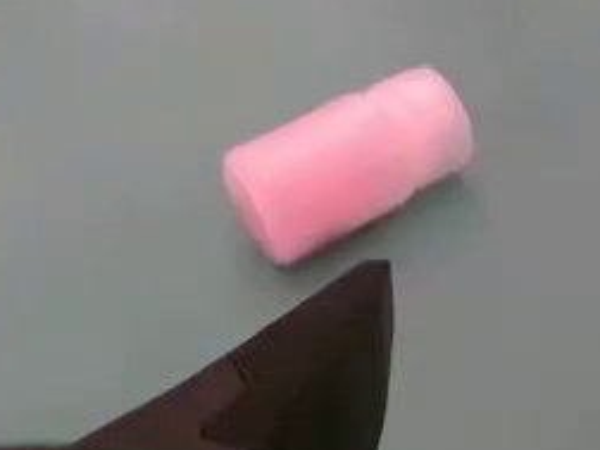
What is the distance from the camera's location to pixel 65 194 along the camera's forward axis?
0.257 meters

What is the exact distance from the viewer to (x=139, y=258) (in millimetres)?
232

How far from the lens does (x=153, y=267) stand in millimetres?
228

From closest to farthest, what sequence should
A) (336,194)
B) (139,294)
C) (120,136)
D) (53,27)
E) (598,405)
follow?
1. (598,405)
2. (336,194)
3. (139,294)
4. (120,136)
5. (53,27)

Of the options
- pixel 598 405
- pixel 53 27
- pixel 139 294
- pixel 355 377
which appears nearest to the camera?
pixel 355 377

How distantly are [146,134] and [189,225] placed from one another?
0.158 ft

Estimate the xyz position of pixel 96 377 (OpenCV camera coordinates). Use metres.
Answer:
(-0.048, 0.037, 0.207)

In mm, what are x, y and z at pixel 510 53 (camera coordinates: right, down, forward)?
(75, -61, 265)

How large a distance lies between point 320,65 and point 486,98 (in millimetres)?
64

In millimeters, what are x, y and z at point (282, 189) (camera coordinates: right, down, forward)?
(-4, -9, 199)

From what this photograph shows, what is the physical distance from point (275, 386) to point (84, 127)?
0.224 m

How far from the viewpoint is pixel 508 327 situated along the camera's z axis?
190mm

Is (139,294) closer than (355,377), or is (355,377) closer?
(355,377)

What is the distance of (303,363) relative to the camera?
0.249ft

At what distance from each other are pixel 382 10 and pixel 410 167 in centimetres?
11.3

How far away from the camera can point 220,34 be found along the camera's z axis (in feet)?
0.996

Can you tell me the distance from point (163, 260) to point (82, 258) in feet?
0.079

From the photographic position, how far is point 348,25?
0.967ft

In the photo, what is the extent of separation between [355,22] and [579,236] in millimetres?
134

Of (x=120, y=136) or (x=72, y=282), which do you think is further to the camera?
(x=120, y=136)

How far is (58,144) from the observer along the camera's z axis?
0.275 metres

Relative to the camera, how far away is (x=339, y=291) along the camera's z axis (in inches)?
3.76

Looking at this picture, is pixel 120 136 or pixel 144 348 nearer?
pixel 144 348
